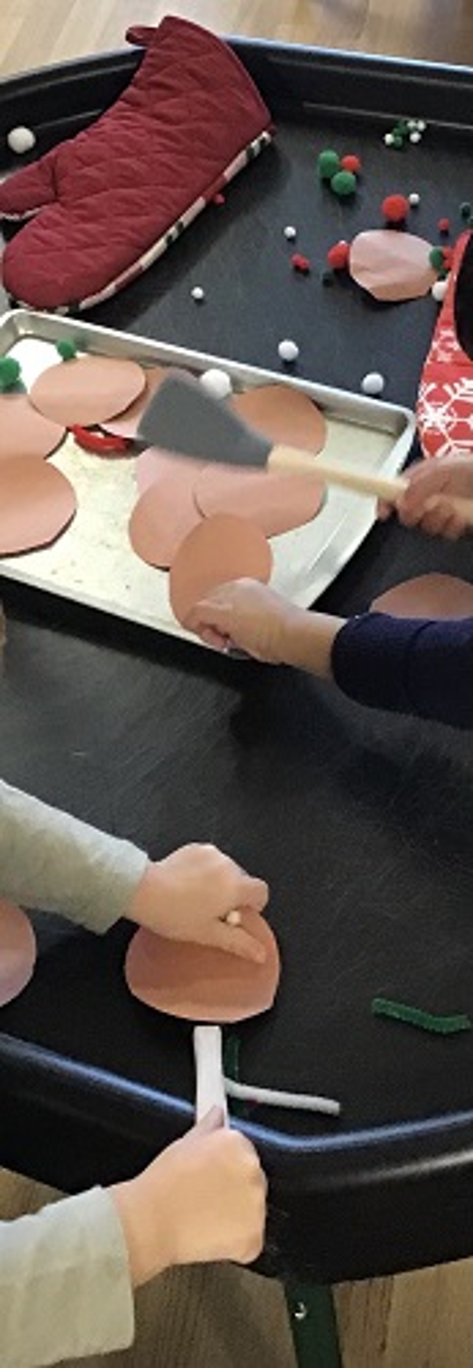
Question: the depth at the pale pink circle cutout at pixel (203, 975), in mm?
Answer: 1432 mm.

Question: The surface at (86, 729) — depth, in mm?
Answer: 1577 mm.

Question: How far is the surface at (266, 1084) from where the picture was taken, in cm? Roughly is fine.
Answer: 138 cm.

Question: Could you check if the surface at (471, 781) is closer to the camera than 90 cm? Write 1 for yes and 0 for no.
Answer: 0

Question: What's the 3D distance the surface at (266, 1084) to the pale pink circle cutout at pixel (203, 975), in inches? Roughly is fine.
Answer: 3 in.

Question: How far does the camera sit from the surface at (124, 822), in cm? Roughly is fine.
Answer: 152 cm.

